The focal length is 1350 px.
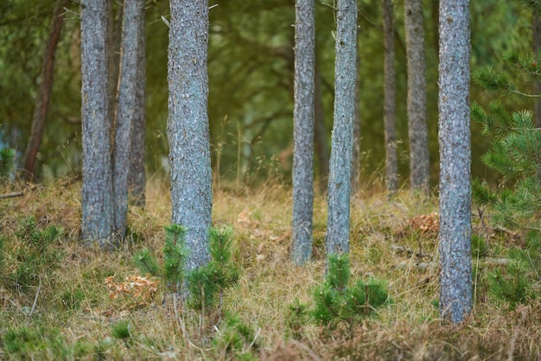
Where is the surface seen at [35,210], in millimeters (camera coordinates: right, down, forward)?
(-2959, 376, 17016)

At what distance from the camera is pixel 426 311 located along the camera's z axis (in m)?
13.2

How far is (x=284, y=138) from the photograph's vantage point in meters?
40.7

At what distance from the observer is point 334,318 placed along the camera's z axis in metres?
10.2

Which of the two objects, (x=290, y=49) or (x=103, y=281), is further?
(x=290, y=49)

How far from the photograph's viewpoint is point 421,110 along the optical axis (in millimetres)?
20906

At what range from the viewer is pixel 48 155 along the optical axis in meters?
26.2

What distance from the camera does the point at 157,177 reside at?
2239 centimetres

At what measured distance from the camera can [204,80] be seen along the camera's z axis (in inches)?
508

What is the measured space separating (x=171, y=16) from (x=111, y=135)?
16.1 feet

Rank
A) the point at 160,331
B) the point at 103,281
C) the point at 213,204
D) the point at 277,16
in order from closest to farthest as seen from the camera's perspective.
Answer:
the point at 160,331, the point at 103,281, the point at 213,204, the point at 277,16

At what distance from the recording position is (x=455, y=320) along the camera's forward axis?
39.1 feet

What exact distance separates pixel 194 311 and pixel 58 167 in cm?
1705

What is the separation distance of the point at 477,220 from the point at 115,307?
5.68 metres

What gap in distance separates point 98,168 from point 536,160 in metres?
6.01

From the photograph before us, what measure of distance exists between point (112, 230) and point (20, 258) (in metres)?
2.22

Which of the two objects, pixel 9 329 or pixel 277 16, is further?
pixel 277 16

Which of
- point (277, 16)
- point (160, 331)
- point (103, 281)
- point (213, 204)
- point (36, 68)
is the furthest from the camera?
point (277, 16)

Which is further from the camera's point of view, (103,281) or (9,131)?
(9,131)

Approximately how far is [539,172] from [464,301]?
157cm

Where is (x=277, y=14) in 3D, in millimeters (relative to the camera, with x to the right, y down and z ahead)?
(162, -3672, 29781)

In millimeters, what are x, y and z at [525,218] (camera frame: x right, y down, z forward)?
(2526, 372, 13344)

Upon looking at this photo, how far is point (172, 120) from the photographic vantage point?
1291 cm
